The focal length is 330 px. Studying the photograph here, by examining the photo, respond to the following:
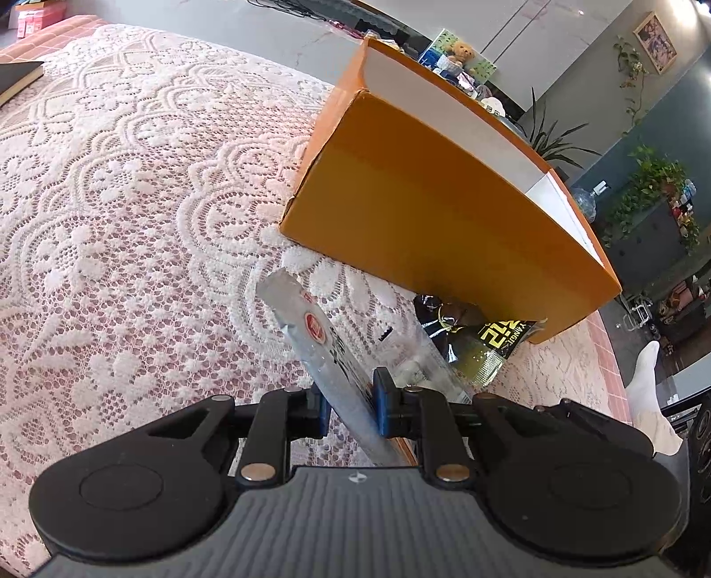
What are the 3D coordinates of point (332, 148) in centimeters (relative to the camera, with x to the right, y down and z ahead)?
(-1.3, -8.0, 16.5)

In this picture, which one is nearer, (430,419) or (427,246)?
(430,419)

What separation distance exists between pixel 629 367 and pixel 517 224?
252.5 centimetres

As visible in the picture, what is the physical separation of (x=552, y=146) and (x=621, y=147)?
0.773 m

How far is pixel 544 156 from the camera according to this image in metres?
1.676

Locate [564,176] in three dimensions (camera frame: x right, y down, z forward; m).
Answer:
(1.566, -0.907, 2.023)

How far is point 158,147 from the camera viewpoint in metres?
0.206

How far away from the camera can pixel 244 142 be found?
258 millimetres

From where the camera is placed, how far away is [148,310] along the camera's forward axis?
0.150m

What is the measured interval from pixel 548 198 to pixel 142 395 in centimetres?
45.7

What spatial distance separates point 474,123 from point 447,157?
9.06 inches

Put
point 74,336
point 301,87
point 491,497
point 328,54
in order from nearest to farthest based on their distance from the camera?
1. point 491,497
2. point 74,336
3. point 301,87
4. point 328,54

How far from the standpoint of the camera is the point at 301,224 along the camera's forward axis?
21.2 cm

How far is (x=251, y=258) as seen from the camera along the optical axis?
202mm

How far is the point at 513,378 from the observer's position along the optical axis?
0.899ft

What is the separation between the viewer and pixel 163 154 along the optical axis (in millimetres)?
205

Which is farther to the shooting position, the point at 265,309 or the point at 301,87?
the point at 301,87

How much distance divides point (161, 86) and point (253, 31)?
138.0 cm

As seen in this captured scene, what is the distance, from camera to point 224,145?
243 mm

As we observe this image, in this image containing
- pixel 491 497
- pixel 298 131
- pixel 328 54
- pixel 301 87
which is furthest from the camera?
pixel 328 54

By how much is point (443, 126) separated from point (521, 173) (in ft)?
0.428

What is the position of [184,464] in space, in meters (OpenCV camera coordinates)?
(-0.037, 0.036, 0.057)

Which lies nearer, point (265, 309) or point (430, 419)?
point (430, 419)
